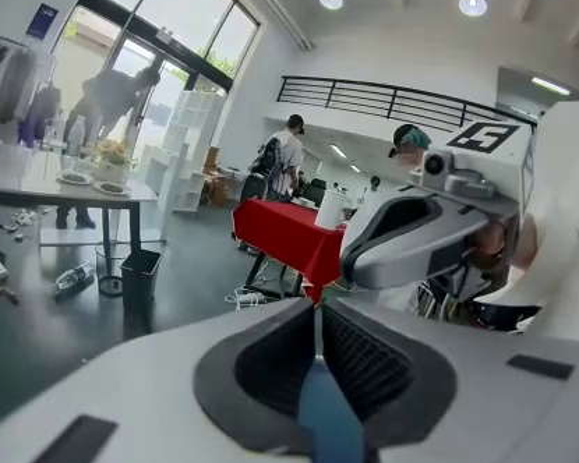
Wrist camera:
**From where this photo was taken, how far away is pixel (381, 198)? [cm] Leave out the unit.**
17.4

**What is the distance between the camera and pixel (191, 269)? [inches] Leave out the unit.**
73.6

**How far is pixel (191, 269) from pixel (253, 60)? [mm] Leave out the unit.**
4816

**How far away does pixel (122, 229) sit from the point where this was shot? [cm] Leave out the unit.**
189.0

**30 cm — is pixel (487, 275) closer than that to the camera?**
Yes

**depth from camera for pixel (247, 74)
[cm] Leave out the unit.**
408.3

